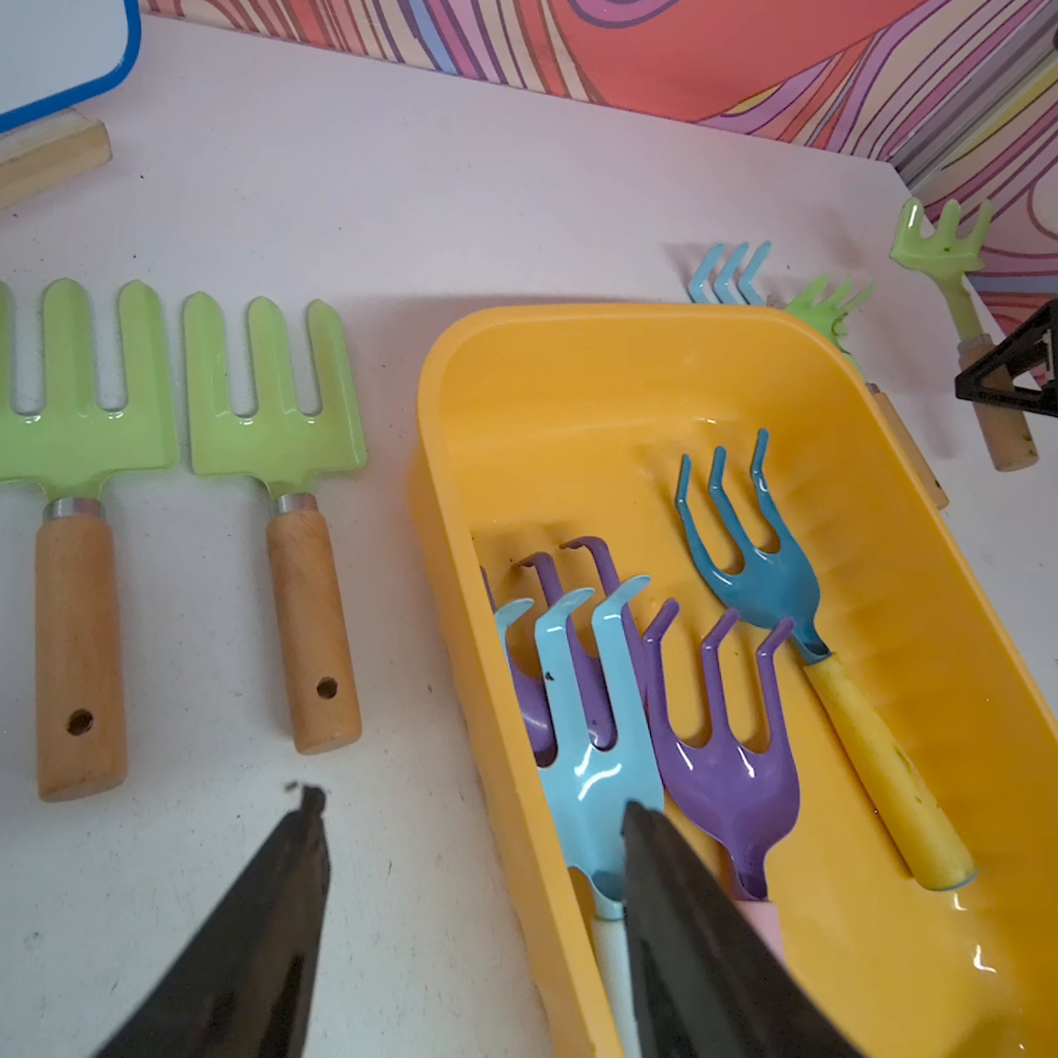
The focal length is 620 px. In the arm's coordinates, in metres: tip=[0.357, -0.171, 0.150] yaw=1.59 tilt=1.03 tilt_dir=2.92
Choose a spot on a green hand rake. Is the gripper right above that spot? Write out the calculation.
Green hand rake: pixel (71, 446)
Going straight down, the gripper lands at: (321, 861)
Gap right in the picture ≈ -0.105 m
Gap up in the picture ≈ 0.123 m
Picture right, in the arm's axes = (cos(yaw), sin(yaw)) = (cos(1.59), sin(1.59)) = (-0.019, 1.000)
Picture up, in the arm's axes = (-sin(yaw), cos(yaw)) = (-1.000, -0.019)
Move = gap right × picture right + gap up × picture up = -0.105 × (-0.019, 1.000) + 0.123 × (-1.000, -0.019) = (-0.121, -0.107) m
Target = tip + move = (0.357, -0.171) + (-0.121, -0.107) = (0.236, -0.278) m
Distance to move = √((-0.121)² + (-0.107)²) = 0.162 m
Lined up (within 0.02 m)? 0.162 ≥ 0.02, so no
